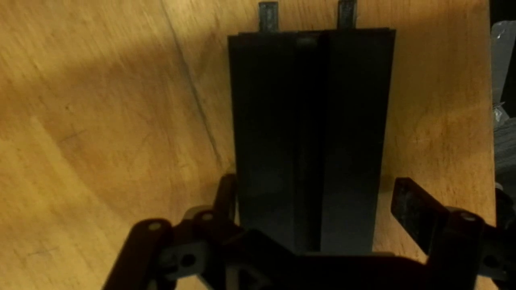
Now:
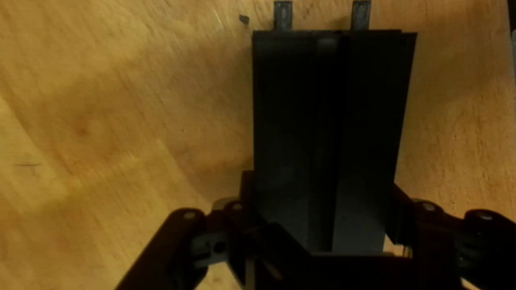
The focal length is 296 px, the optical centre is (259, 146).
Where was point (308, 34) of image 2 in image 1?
moved
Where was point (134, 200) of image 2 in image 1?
[6, 196]
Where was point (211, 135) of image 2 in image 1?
[106, 117]
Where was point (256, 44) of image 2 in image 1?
moved
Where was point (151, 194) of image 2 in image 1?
[28, 190]
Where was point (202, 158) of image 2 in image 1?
[96, 147]
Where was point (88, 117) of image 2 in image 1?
out of view
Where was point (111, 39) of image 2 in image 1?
out of view
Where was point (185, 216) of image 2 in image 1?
on the gripper
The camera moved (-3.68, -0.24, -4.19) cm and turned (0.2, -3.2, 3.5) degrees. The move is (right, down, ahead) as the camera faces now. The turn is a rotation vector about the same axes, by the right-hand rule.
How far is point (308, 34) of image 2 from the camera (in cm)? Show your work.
Match in image 1: it moved, so can't triangulate
Depth: about 12.3 cm
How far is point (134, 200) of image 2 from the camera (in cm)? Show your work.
Match in image 1: (6, 196)
Lens distortion: small
With the camera's turn undone = (6, 196) rotated by (-0.2, 3.2, -3.5) degrees = (37, 209)
Shift in x = 37 - 134 = -97 px
Pixels from centre = 37 - 259 = -222 px
Depth = (focal length * move right - pixels from centre * move ahead) / shift = (296 * (-3.68) - (-222) * (-4.19)) / (-97) = (-1089.28 - 930.18) / (-97) = -2019.46 / (-97) = 20.8 cm
